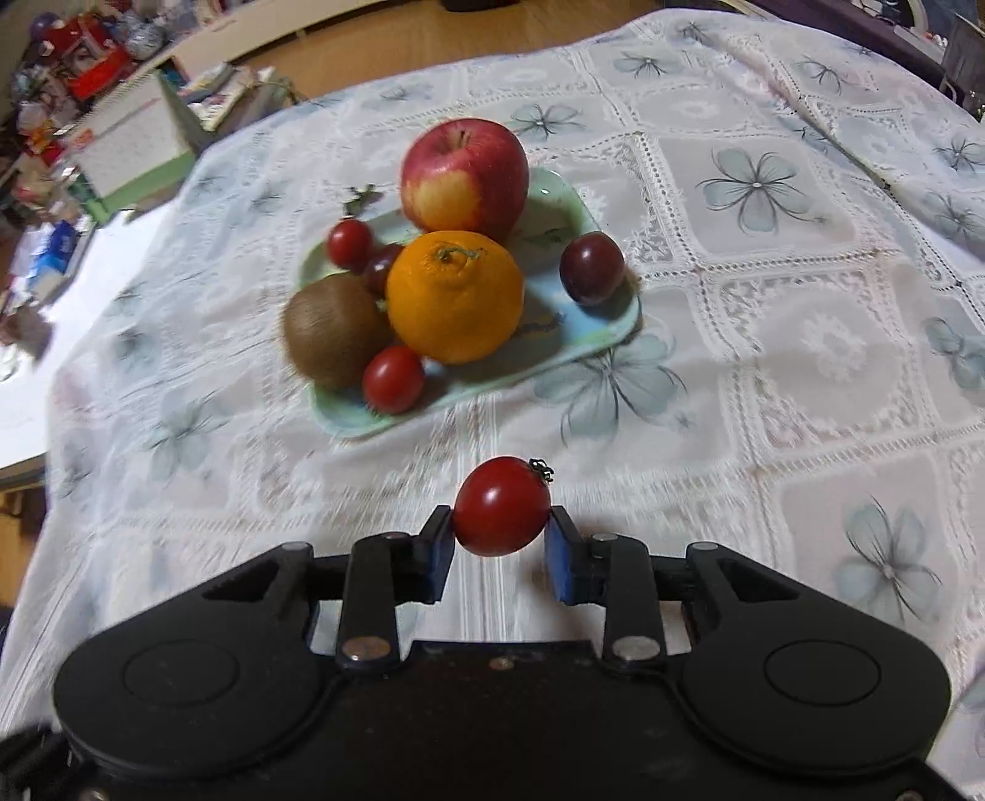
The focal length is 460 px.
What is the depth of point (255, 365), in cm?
26.2
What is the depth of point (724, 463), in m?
0.197
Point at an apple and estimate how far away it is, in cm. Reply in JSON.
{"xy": [463, 174], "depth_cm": 21.2}
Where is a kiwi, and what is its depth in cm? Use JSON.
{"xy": [337, 329], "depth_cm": 22.1}
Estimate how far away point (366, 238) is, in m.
0.268
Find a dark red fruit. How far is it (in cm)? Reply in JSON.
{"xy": [500, 510], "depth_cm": 12.6}
